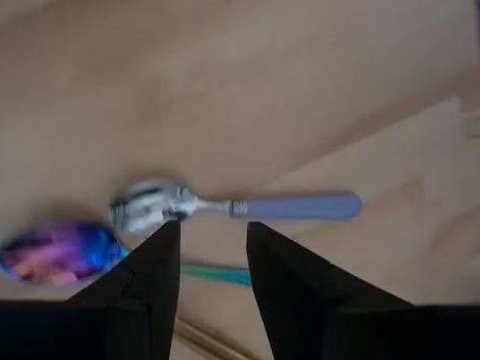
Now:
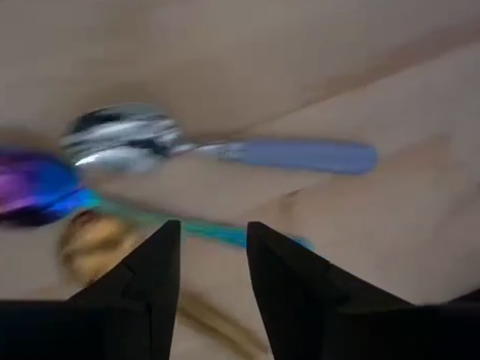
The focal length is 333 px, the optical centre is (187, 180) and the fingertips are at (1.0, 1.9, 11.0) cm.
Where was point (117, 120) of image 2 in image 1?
[146, 193]
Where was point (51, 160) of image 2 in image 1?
[97, 226]
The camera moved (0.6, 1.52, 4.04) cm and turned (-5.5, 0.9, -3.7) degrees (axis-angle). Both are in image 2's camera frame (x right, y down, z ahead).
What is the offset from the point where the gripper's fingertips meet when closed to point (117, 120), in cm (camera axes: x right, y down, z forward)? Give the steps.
In image 1: (146, 193)
Lens distortion: small
Corrected for the turn = (146, 193) rotated by (5.5, -0.9, 3.7) degrees = (141, 158)
Parallax in y = 158 - 120 = 38 px
Pixels from centre = 158 - 180 = -22 px
Depth = (focal length * move down - pixels from centre * move ahead) / parallax = (333 * 1.52 - (-22) * 4.04) / 38 = (506.16 - (-88.88)) / 38 = 595.04 / 38 = 15.7 cm
Right of the camera = (x - centre x) * depth / focal length = (117 - 187) * 15.7 / 333 = -3.3 cm
Down from the camera = (y - centre y) * depth / focal length = (120 - 180) * 15.7 / 333 = -2.8 cm
Offset = (right, down, depth) - fingertips = (-3.3, -2.8, 15.7) - (1.0, 1.9, 11.0) = (-4.3, -4.7, 4.7) cm
Between the fingers? no
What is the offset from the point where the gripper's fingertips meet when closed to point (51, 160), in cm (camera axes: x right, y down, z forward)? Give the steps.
In image 1: (97, 226)
Lens distortion: small
Corrected for the turn = (97, 226) rotated by (5.5, -0.9, 3.7) degrees = (90, 188)
Parallax in x = 90 - 51 = 39 px
Pixels from centre = 90 - 187 = -97 px
Depth = (focal length * move right - pixels from centre * move ahead) / parallax = (333 * 0.6 - (-97) * 4.04) / 39 = (199.8 - (-391.88)) / 39 = 591.68 / 39 = 15.2 cm
Right of the camera = (x - centre x) * depth / focal length = (51 - 187) * 15.2 / 333 = -6.2 cm
Down from the camera = (y - centre y) * depth / focal length = (160 - 180) * 15.2 / 333 = -0.9 cm
Offset = (right, down, depth) - fingertips = (-6.2, -0.9, 15.2) - (1.0, 1.9, 11.0) = (-7.2, -2.8, 4.2) cm
Between the fingers? no
